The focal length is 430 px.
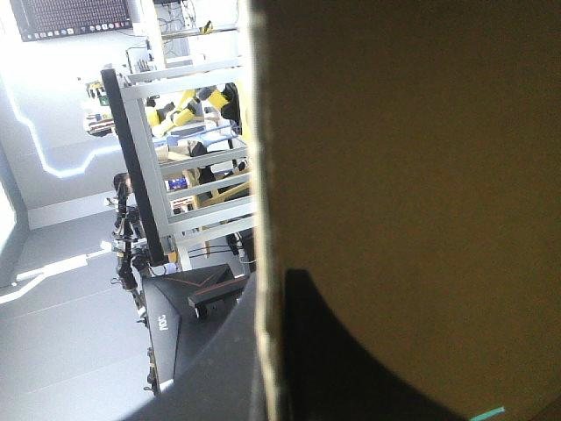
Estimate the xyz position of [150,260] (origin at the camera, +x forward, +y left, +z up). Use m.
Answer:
(1.552, 0.451, -0.255)

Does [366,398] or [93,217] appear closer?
[366,398]

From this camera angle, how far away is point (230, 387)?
0.218ft

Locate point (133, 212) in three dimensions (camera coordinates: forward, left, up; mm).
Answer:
(1768, 582, -98)

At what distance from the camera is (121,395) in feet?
8.16

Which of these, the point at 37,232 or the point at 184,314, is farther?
the point at 37,232

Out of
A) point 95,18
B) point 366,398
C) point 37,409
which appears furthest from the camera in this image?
point 95,18

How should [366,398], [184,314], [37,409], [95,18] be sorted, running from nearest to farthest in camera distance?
[366,398]
[184,314]
[37,409]
[95,18]

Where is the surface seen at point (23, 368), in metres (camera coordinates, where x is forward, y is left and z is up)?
(2.686, 1.555, -1.106)

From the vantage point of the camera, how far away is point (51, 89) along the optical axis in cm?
386.8

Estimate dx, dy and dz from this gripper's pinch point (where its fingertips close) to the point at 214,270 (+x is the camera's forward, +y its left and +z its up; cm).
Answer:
(145.0, 22.8, -26.5)

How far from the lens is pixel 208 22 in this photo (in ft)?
11.23

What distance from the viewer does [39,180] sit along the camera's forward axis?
4.05m

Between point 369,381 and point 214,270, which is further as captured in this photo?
point 214,270

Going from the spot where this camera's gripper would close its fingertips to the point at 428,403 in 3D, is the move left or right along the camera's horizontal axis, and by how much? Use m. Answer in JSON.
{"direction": "right", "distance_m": 0.020}

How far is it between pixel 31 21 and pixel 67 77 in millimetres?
514

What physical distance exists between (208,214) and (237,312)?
1593mm

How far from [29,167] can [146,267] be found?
9.978 feet

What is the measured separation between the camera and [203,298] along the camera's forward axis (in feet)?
4.37

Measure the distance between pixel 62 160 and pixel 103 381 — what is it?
7.425ft

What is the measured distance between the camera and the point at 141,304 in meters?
1.56

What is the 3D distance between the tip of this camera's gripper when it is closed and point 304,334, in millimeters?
37

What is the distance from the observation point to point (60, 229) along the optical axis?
402.0 centimetres

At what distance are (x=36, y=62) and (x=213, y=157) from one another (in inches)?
92.81

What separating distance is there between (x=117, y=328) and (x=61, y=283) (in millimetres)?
717

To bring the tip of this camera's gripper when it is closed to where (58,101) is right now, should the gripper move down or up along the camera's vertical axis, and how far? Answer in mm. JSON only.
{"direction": "up", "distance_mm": 813}

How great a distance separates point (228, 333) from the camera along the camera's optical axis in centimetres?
8.4
